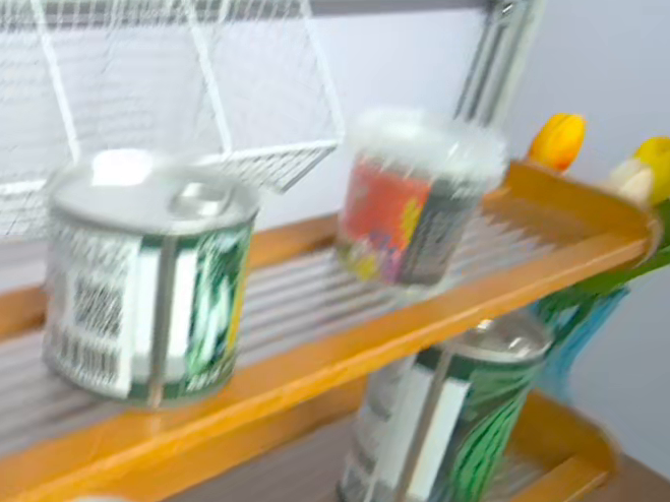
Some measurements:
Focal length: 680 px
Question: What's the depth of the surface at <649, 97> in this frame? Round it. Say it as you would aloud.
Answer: eighty-six centimetres

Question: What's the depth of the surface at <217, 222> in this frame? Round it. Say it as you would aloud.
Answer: twenty-two centimetres

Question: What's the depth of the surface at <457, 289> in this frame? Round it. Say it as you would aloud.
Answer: thirty-seven centimetres

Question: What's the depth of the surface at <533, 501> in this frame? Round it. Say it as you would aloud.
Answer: forty-seven centimetres

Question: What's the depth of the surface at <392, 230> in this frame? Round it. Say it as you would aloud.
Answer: thirty-five centimetres

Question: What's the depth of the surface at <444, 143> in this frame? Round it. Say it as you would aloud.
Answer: thirty-five centimetres

